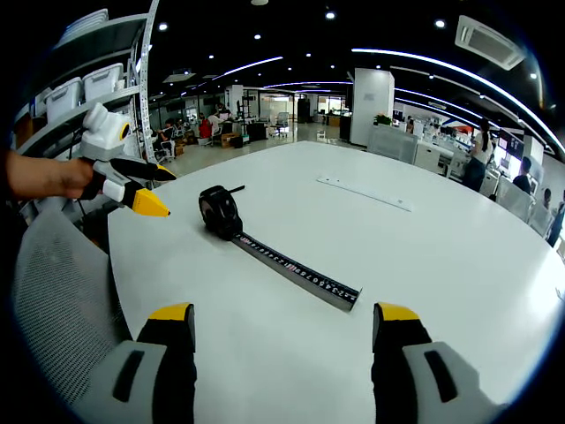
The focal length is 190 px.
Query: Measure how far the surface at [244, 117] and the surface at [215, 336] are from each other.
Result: The 3D distance between the surface at [244, 117] and the surface at [215, 336] comes to 220.9 in.
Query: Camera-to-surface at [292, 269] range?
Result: The depth of the surface at [292, 269] is 10.0 in.
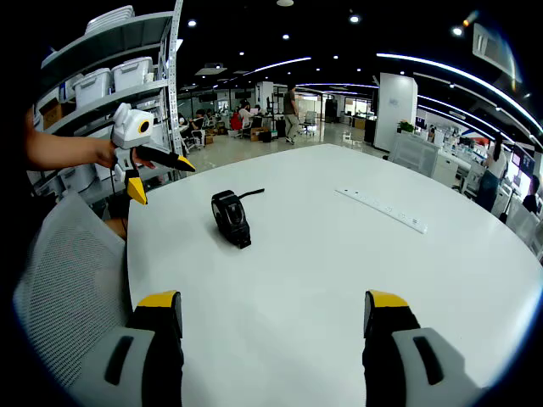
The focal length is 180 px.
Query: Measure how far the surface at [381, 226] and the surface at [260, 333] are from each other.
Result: The 3D distance between the surface at [381, 226] and the surface at [260, 333] comes to 13.4 in.
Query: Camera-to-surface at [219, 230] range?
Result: The depth of the surface at [219, 230] is 14.4 in.
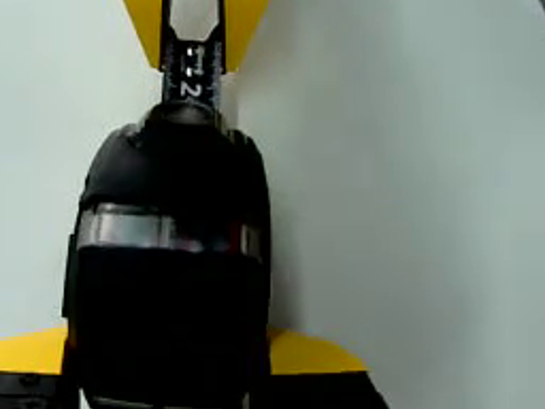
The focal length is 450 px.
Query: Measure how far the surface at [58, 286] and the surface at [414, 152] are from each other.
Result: The 3D distance between the surface at [58, 286] and the surface at [414, 152] comes to 6.5 in.
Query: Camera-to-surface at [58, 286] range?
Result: The depth of the surface at [58, 286] is 6.3 in.
